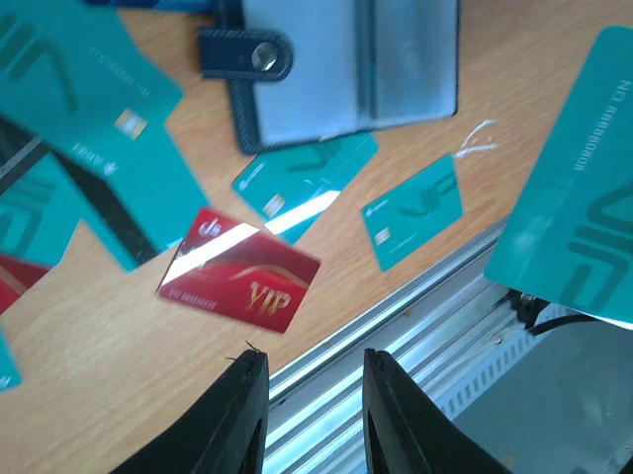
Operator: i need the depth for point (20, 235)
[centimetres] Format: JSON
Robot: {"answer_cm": 16.4}
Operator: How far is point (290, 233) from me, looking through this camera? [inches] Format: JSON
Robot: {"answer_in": 9.0}
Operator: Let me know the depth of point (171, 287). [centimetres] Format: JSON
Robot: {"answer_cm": 20.3}
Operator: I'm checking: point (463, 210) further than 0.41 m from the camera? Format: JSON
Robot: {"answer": false}
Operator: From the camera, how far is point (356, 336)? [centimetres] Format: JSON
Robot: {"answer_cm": 28.4}
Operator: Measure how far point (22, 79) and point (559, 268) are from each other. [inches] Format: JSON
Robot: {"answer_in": 8.3}
